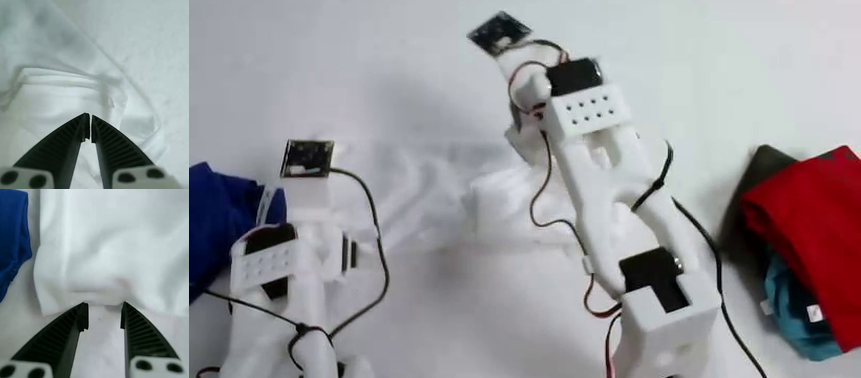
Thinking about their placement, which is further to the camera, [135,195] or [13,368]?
[135,195]

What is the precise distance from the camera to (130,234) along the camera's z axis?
0.447 ft

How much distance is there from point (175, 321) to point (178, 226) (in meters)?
0.070

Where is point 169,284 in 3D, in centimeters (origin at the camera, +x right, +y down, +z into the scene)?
(5.8, 0.1, 13.9)

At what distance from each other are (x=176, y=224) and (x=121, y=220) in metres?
0.038

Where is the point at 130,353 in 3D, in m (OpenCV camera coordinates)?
(0.019, 0.036, 0.091)

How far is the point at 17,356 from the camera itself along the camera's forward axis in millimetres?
92

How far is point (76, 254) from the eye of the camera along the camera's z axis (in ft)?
0.459

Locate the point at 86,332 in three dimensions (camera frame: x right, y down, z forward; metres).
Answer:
(-0.006, 0.040, 0.143)

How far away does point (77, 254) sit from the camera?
0.459ft

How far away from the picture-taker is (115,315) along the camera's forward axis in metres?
0.139

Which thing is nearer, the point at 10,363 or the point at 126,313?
the point at 10,363

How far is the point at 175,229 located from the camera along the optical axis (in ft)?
0.414

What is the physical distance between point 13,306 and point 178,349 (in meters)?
0.135

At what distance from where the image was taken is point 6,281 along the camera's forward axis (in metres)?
0.127

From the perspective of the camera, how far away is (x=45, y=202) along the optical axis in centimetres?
12.5

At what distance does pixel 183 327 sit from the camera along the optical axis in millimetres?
135

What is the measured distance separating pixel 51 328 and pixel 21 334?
0.165ft

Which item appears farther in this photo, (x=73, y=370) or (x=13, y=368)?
(x=73, y=370)

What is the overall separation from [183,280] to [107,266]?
0.196 ft

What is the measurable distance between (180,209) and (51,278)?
0.104m
